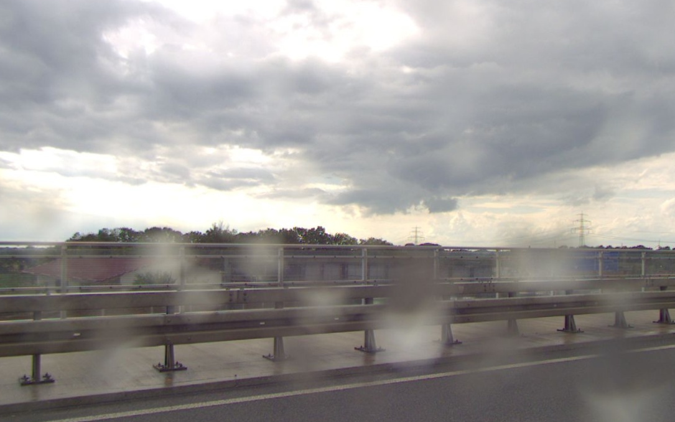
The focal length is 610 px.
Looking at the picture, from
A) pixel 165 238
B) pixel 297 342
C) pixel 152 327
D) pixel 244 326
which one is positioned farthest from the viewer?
pixel 165 238

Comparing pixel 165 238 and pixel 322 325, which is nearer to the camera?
pixel 322 325

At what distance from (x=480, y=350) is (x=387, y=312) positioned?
1.34 meters

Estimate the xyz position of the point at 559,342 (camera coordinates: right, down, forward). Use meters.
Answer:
(3.17, 1.80, 8.76)

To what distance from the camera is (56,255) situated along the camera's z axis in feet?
29.4

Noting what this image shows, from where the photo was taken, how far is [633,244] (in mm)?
16503

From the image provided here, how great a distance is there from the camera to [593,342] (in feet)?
29.7

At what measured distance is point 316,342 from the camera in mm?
7801

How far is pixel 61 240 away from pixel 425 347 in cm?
550

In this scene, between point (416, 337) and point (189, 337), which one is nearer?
point (189, 337)

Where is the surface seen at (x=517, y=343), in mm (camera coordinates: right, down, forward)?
(2447, 1745, 8359)

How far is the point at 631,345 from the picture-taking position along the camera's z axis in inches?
345

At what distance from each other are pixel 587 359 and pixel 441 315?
6.13 ft

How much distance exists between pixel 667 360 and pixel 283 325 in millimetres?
4859

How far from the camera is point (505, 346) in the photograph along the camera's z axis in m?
8.22

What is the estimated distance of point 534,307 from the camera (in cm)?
928

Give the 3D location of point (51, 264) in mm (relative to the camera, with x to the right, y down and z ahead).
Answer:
(-4238, 759, 8947)

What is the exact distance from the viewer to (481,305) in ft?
28.7

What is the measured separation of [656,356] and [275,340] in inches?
194

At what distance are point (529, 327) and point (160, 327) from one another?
6.04m

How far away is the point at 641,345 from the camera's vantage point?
8649 millimetres

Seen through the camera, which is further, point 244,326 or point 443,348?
point 443,348

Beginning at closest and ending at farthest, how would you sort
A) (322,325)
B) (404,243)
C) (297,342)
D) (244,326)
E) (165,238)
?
(244,326), (322,325), (297,342), (165,238), (404,243)
